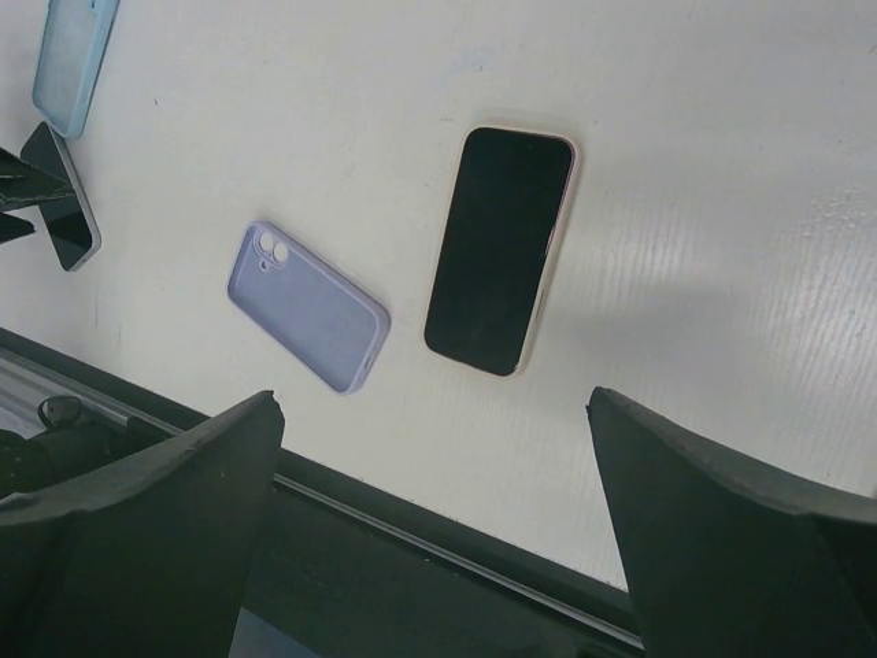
Q: Is the lavender phone case at (296, 298) positioned to the left or right of the gripper in this frame?
A: Left.
Q: What's the depth of the lavender phone case at (296, 298) in this frame? A rough figure will do.
A: 42 cm.
